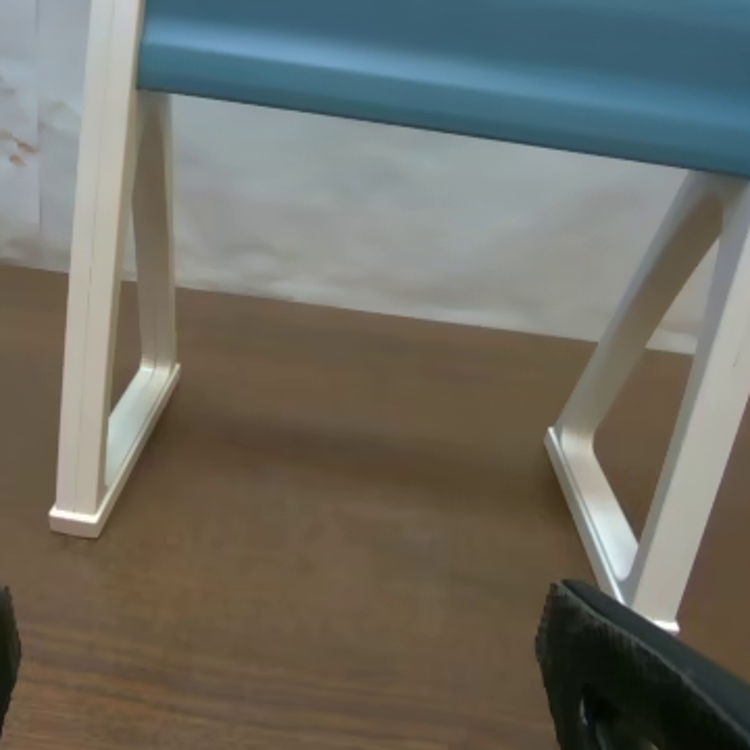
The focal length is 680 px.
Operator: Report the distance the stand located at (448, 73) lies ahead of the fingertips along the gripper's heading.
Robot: ~9 inches
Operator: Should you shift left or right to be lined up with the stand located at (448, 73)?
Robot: right
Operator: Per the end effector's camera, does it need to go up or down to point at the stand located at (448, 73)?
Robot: up
